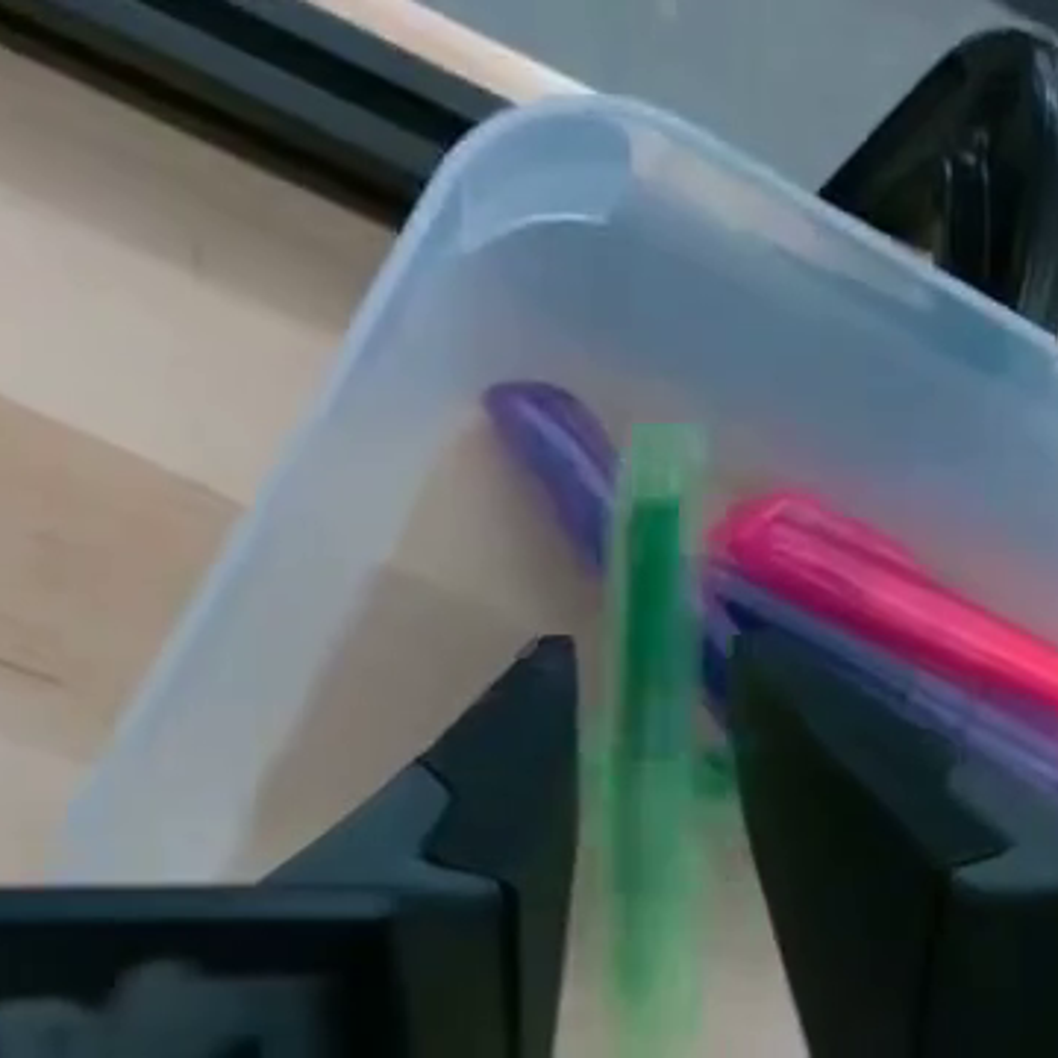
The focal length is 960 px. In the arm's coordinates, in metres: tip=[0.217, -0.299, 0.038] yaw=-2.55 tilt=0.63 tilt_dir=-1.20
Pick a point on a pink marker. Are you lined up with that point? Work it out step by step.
Pink marker: pixel (936, 636)
Where the gripper would land if lowered straight down: (613, 703)
Gap right in the picture: about 0.051 m
Gap up in the picture: about 0.010 m
Picture right, in the arm's axes = (cos(yaw), sin(yaw)) = (cos(-2.55), sin(-2.55)) = (-0.830, -0.558)
Picture up, in the arm's axes = (-sin(yaw), cos(yaw)) = (0.558, -0.830)
Move = gap right * picture right + gap up * picture up = 0.051 * (-0.830, -0.558) + 0.010 * (0.558, -0.830) = (-0.037, -0.037) m
New position = tip + move = (0.217, -0.299) + (-0.037, -0.037) = (0.180, -0.336) m
Length of the move = sqrt((-0.037)^2 + (-0.037)^2) = 0.052 m
Lined up (within 0.02 m)? 0.052 >= 0.02, so no
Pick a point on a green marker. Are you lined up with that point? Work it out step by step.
Green marker: pixel (656, 733)
Where the gripper would land if lowered straight down: (613, 703)
Gap right in the picture: about 0.007 m
Gap up in the picture: about -0.004 m
Picture right, in the arm's axes = (cos(yaw), sin(yaw)) = (cos(-2.55), sin(-2.55)) = (-0.830, -0.558)
Picture up, in the arm's axes = (-sin(yaw), cos(yaw)) = (0.558, -0.830)
Move = gap right * picture right + gap up * picture up = 0.007 * (-0.830, -0.558) + (-0.004) * (0.558, -0.830) = (-0.008, -0.001) m
New position = tip + move = (0.217, -0.299) + (-0.008, -0.001) = (0.209, -0.300) m
Length of the move = sqrt((-0.008)^2 + (-0.001)^2) = 0.008 m
Lined up (within 0.02 m)? 0.008 < 0.02, so yes
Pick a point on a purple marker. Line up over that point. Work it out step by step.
Purple marker: pixel (586, 468)
Where the gripper would land if lowered straight down: (613, 703)
Gap right in the picture: about -0.004 m
Gap up in the picture: about 0.037 m
Picture right, in the arm's axes = (cos(yaw), sin(yaw)) = (cos(-2.55), sin(-2.55)) = (-0.830, -0.558)
Picture up, in the arm's axes = (-sin(yaw), cos(yaw)) = (0.558, -0.830)
Move = gap right * picture right + gap up * picture up = -0.004 * (-0.830, -0.558) + 0.037 * (0.558, -0.830) = (0.024, -0.028) m
New position = tip + move = (0.217, -0.299) + (0.024, -0.028) = (0.241, -0.327) m
Length of the move = sqrt(0.024^2 + (-0.028)^2) = 0.037 m
Already lined up (within 0.02 m)? 0.037 >= 0.02, so no
